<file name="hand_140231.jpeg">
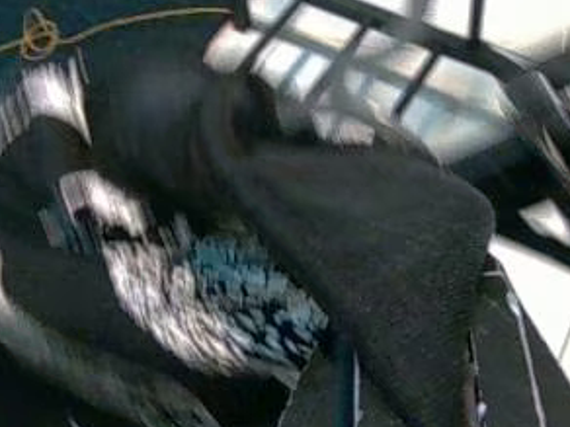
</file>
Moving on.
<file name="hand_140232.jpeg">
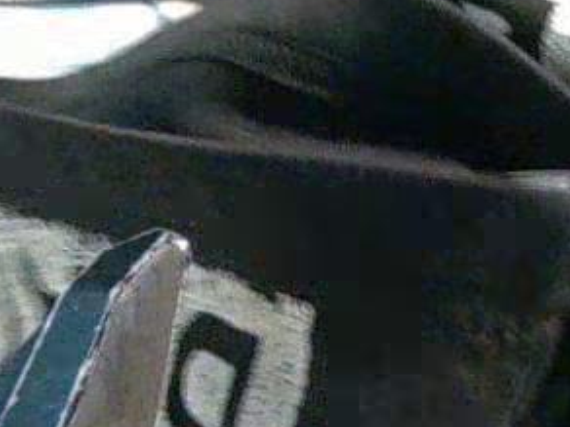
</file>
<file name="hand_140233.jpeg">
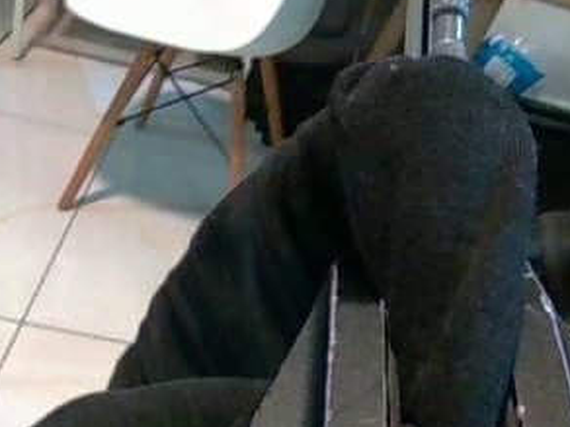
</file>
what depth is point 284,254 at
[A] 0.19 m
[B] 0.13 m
B
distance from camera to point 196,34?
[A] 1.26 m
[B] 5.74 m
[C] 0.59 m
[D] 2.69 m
A
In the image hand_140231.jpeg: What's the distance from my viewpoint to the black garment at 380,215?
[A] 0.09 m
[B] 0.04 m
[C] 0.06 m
A
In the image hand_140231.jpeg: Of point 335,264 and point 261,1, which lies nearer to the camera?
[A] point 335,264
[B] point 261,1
A
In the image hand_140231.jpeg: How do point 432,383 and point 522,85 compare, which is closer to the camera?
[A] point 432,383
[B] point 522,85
A
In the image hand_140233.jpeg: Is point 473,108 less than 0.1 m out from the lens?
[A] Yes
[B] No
A
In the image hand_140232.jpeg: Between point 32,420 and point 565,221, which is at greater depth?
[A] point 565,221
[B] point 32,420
A
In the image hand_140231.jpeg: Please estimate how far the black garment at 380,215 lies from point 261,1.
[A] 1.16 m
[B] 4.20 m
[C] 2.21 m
A
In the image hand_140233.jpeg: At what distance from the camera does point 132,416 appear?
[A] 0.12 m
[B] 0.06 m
A
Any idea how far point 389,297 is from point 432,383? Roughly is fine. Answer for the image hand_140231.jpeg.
0.01 m.
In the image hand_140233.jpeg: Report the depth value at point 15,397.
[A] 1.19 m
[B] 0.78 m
A
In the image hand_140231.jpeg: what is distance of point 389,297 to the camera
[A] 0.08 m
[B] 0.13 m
A
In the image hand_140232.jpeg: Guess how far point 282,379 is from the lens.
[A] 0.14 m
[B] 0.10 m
A
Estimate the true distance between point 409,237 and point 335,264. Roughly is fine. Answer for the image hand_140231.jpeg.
0.01 m.
